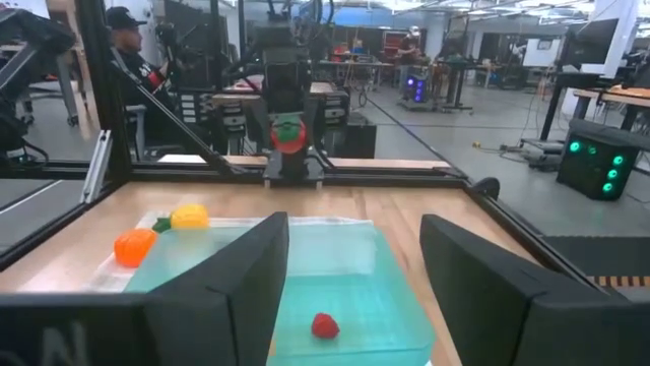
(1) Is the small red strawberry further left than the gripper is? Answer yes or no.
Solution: yes
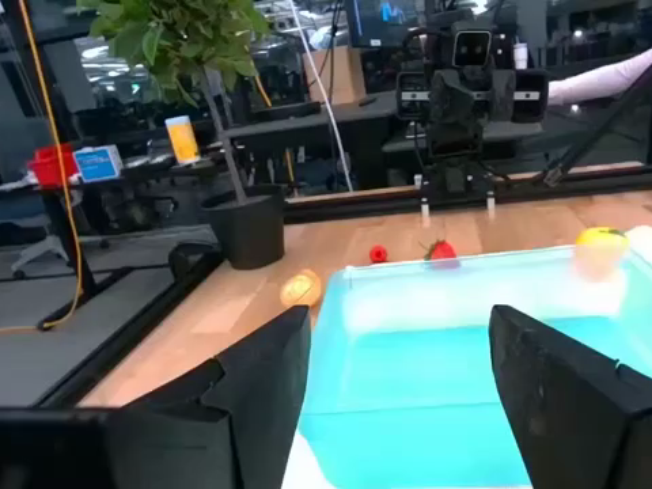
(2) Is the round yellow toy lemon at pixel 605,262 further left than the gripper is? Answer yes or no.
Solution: no
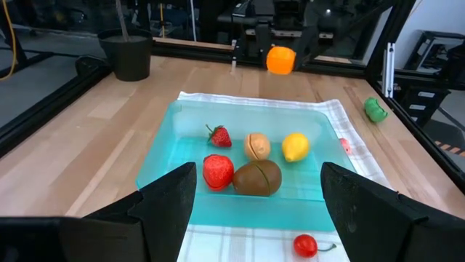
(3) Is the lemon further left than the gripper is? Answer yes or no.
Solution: no
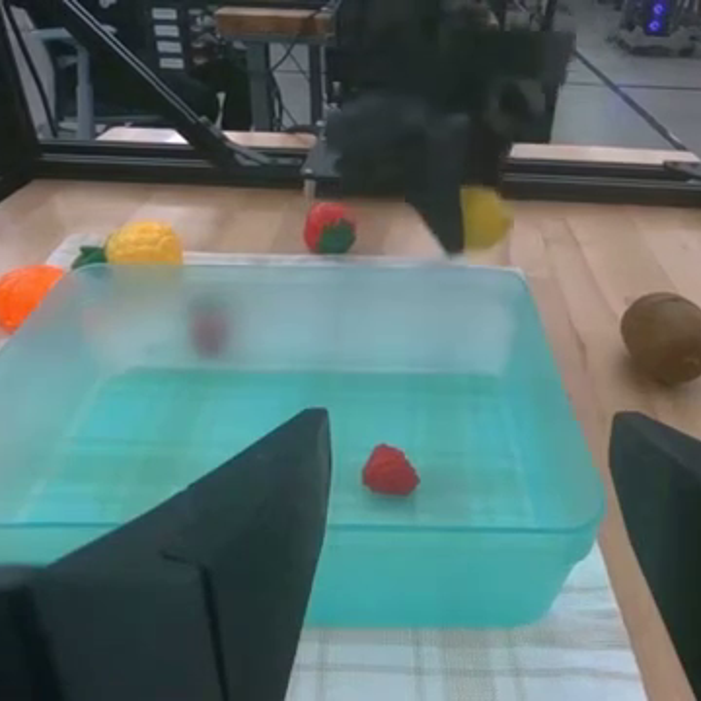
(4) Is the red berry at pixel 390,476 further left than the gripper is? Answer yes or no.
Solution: yes
